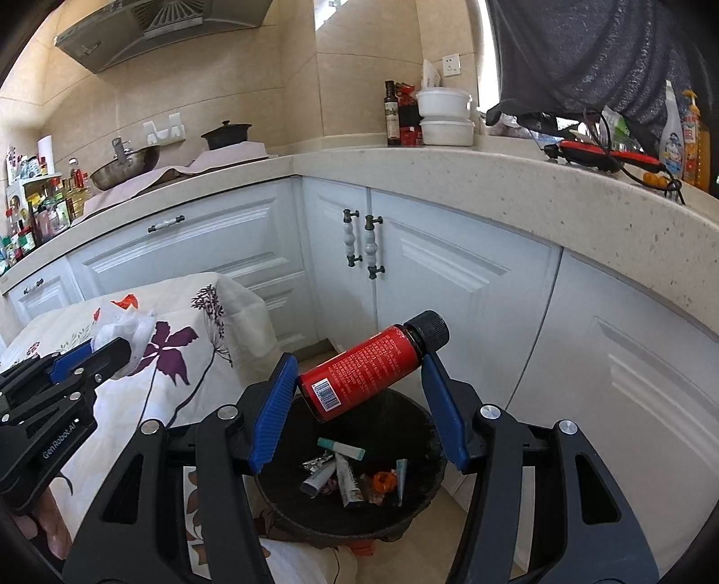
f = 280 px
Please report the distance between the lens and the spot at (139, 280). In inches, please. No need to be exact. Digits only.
25
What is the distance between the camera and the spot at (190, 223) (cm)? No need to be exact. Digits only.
67
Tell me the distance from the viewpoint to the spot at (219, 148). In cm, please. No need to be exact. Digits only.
82
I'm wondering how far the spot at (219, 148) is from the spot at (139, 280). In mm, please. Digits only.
542
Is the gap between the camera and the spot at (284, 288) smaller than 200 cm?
yes
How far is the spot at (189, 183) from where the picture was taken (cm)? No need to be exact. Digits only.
61
